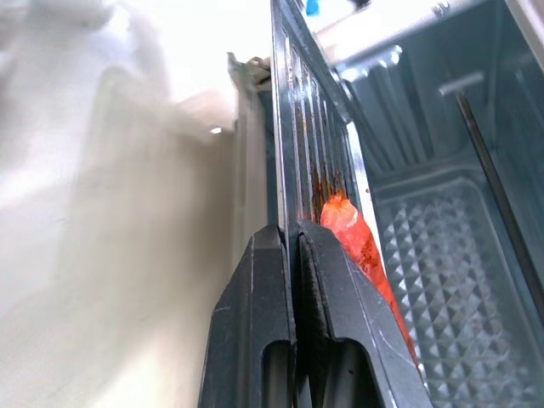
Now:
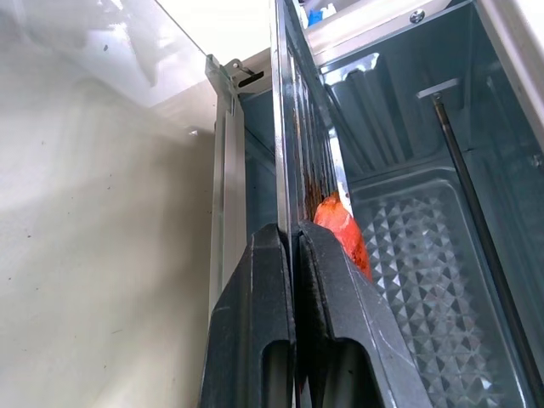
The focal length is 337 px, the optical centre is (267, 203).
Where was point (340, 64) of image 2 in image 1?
[359, 59]
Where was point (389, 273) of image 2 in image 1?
[411, 275]
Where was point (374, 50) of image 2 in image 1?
[395, 45]
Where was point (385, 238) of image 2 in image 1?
[406, 239]
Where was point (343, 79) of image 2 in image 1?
[365, 74]
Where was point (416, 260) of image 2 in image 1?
[438, 261]
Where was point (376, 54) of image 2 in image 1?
[399, 49]
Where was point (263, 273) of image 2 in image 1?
on the gripper
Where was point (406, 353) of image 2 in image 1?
on the gripper
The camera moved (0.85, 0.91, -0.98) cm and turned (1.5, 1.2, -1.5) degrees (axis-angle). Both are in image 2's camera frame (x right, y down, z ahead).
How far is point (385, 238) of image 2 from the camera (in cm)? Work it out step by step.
Match in image 1: (406, 239)
Lens distortion: small
Corrected for the turn = (406, 239) rotated by (-1.5, -1.2, 1.5) degrees = (397, 251)
Parallax in y = 251 − 238 = 13 px
Pixels from centre = 251 − 203 = 48 px
Depth = (focal length × move down − pixels from centre × move ahead) / parallax = (337 × 0.91 − 48 × (-0.98)) / 13 = (306.67 − (-47.04)) / 13 = 353.71 / 13 = 27.2 cm
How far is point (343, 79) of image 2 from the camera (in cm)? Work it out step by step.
Match in image 1: (365, 74)
Lens distortion: small
Corrected for the turn = (365, 74) rotated by (-1.5, -1.2, 1.5) degrees = (360, 87)
Parallax in x = 360 − 343 = 17 px
Pixels from centre = 360 − 267 = 93 px
Depth = (focal length × move right − pixels from centre × move ahead) / parallax = (337 × 0.85 − 93 × (-0.98)) / 17 = (286.45 − (-91.14)) / 17 = 377.59 / 17 = 22.2 cm
